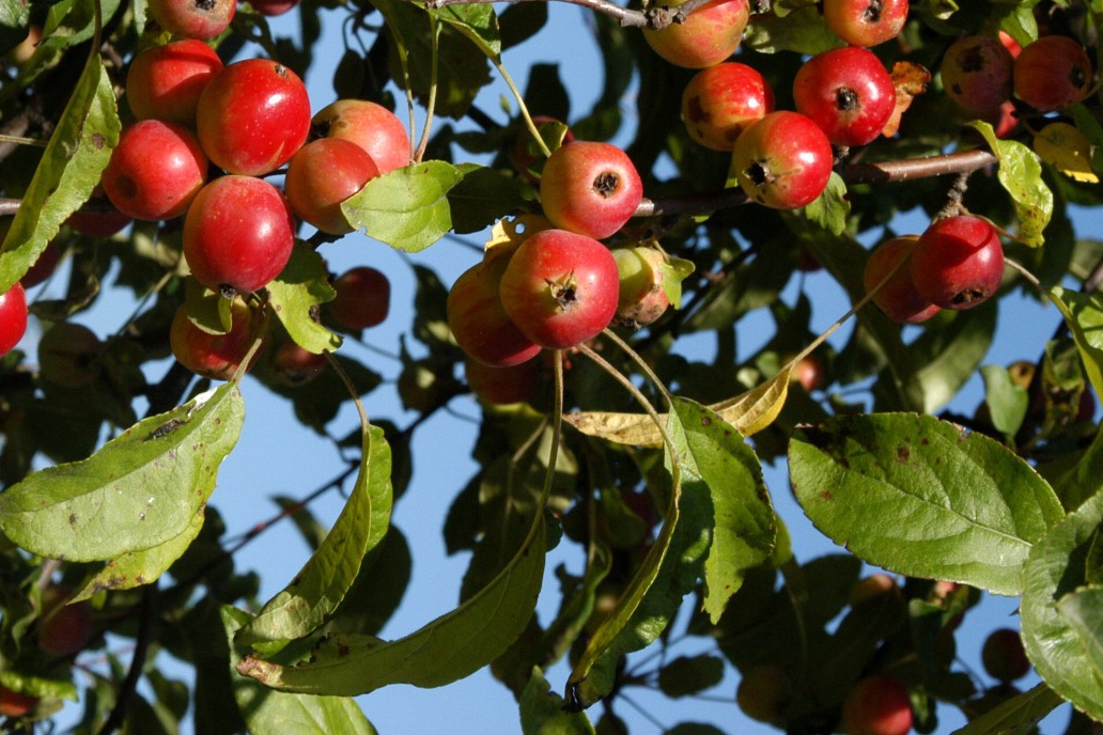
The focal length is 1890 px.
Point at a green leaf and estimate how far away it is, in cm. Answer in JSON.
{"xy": [426, 643], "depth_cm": 46.4}
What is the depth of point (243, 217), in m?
0.461
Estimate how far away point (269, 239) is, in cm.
46.1
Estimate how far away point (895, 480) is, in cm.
46.9
